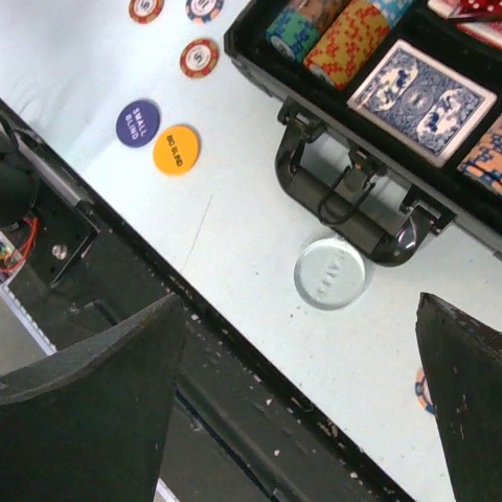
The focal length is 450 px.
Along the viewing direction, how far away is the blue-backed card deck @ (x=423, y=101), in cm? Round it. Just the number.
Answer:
34
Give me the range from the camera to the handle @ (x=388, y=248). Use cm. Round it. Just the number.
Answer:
33
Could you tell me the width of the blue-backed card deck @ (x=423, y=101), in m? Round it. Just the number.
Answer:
0.09
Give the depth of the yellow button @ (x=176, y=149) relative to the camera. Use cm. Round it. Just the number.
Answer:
42
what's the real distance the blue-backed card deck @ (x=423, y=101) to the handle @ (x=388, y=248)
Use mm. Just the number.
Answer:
113
